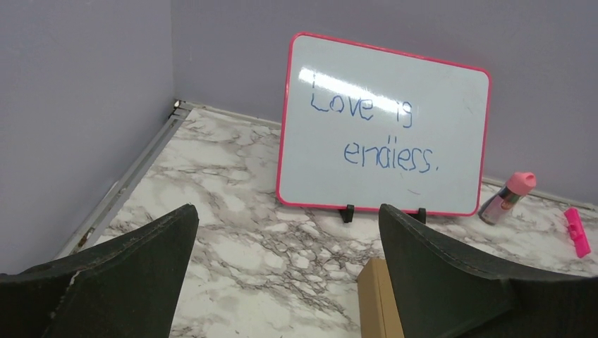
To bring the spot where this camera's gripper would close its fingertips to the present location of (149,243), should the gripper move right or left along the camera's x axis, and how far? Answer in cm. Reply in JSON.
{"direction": "left", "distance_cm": 4.3}

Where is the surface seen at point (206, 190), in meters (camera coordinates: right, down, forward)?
(-0.166, 0.031, 0.534)

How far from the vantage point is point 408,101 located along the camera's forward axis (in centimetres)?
57.3

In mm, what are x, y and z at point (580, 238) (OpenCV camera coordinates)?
(620, 147, 674)

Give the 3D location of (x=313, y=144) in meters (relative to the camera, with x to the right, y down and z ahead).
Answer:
(0.020, -0.049, 0.533)

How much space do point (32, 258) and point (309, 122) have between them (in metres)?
0.430

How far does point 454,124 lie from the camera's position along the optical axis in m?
0.598

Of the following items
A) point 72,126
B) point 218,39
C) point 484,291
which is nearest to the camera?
point 484,291

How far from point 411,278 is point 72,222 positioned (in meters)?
0.509

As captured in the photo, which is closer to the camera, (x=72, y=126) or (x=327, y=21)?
(x=72, y=126)

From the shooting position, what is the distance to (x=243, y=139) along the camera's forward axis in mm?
666

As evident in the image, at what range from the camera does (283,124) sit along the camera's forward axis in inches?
20.46

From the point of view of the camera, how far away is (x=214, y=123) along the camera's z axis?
0.683 meters

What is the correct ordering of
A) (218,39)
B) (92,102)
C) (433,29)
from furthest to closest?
(218,39) > (433,29) > (92,102)

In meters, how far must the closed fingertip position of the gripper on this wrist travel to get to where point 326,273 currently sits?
0.352

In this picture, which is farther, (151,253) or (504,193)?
(504,193)

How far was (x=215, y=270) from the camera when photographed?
431 mm

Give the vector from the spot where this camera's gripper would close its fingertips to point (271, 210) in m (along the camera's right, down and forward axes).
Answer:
(-0.047, 0.047, 0.388)

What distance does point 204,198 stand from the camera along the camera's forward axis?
52.1 cm

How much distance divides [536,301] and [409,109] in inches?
22.24

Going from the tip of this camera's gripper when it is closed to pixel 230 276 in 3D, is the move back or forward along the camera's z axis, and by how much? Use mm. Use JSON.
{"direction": "forward", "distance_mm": 280}

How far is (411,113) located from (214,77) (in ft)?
1.411

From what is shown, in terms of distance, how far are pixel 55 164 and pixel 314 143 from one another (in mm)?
370

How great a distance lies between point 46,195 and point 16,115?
115mm

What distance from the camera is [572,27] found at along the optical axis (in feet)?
1.847

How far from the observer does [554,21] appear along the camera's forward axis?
559mm

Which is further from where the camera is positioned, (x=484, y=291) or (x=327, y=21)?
(x=327, y=21)
